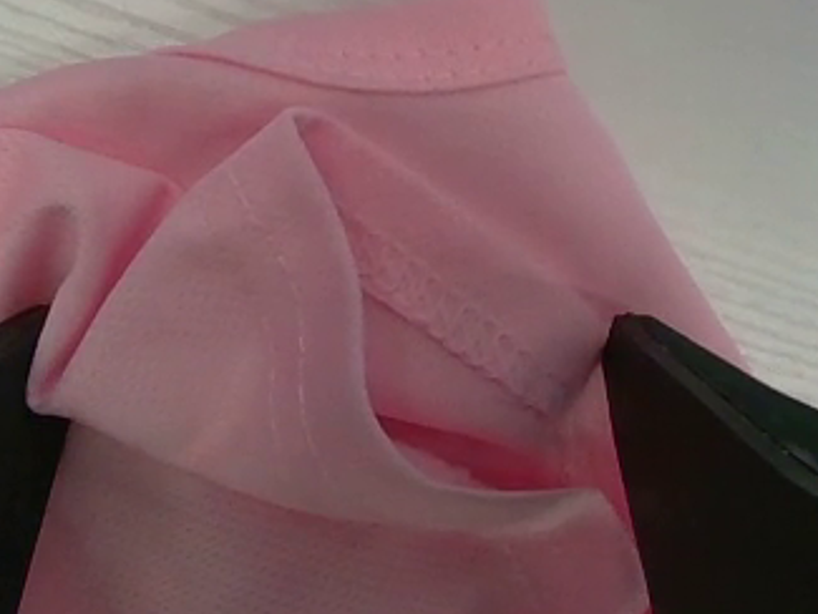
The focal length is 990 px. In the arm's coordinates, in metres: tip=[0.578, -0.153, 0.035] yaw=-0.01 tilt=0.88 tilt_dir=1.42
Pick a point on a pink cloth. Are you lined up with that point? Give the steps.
Pink cloth: pixel (333, 250)
Going straight down, the gripper lands at: (341, 334)
Offset right in the picture ≈ -0.003 m
Offset up in the picture ≈ 0.013 m
Picture right, in the arm's axes = (cos(yaw), sin(yaw)) = (cos(-0.01), sin(-0.01)) = (1.000, -0.010)
Picture up, in the arm's axes = (-sin(yaw), cos(yaw)) = (0.010, 1.000)
Move = offset right * picture right + offset up * picture up = -0.003 * (1.000, -0.010) + 0.013 * (0.010, 1.000) = (-0.003, 0.013) m
Goal = tip + move = (0.578, -0.153) + (-0.003, 0.013) = (0.575, -0.140) m
Distance to move = sqrt((-0.003)^2 + 0.013^2) = 0.013 m
Lined up (within 0.02 m)? 0.013 < 0.02, so yes
